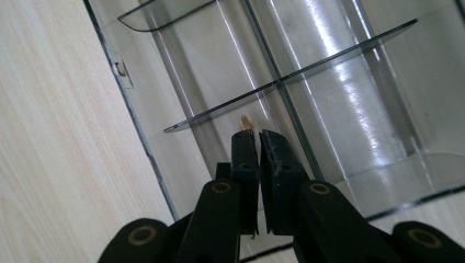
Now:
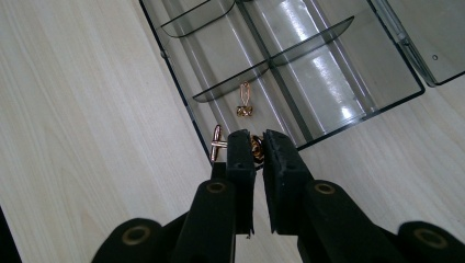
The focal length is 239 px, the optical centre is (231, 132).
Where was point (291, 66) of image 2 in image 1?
[307, 84]
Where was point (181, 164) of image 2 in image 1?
[154, 206]
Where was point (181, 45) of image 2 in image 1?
[154, 42]
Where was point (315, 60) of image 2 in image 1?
[343, 77]
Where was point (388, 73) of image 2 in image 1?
[449, 103]
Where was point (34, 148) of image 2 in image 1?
out of view
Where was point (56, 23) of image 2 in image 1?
out of view
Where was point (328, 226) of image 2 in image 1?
on the gripper
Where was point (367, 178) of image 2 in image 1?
hidden
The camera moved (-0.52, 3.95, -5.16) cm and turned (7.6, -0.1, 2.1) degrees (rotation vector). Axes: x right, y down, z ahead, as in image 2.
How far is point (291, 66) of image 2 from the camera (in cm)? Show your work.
Same point in image 1: (307, 84)
Lens distortion: small
Corrected for the turn = (307, 84) rotated by (-7.6, 0.1, -2.1) degrees = (305, 114)
Disparity in y = 114 − 66 = 48 px
Pixels from centre = 114 − 132 = -18 px
Depth = (focal length × move down − pixels from centre × move ahead) ÷ disparity = (239 × 3.95 − (-18) × (-5.16)) ÷ 48 = (944.05 − 92.88) ÷ 48 = 851.17 ÷ 48 = 17.7 cm
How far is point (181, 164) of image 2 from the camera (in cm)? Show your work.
Same point in image 1: (154, 206)
Lens distortion: small
Corrected for the turn = (154, 206) rotated by (-7.6, 0.1, -2.1) degrees = (154, 245)
Disparity in y = 245 − 164 = 81 px
Pixels from centre = 245 − 132 = 113 px
Depth = (focal length × move down − pixels from centre × move ahead) ÷ disparity = (239 × 3.95 − 113 × (-5.16)) ÷ 81 = (944.05 − (-583.08)) ÷ 81 = 1527.13 ÷ 81 = 18.9 cm
